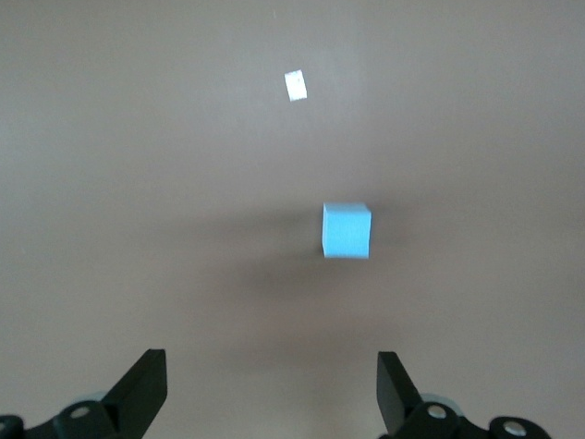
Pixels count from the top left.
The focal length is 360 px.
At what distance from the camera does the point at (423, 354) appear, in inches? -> In this image, the depth of the point at (423, 354) is roughly 22.1 inches.
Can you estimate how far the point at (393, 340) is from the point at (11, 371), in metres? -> Measured in 3D, the distance from the point at (11, 371) to the point at (393, 340) is 0.620 metres.
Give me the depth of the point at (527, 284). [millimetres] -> The point at (527, 284) is at a depth of 531 millimetres.
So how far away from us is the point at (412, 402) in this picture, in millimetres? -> The distance between the lens and the point at (412, 402) is 113 millimetres.
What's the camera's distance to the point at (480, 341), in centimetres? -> From the lens, the point at (480, 341) is about 55.4 centimetres away.
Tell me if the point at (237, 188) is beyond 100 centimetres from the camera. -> no
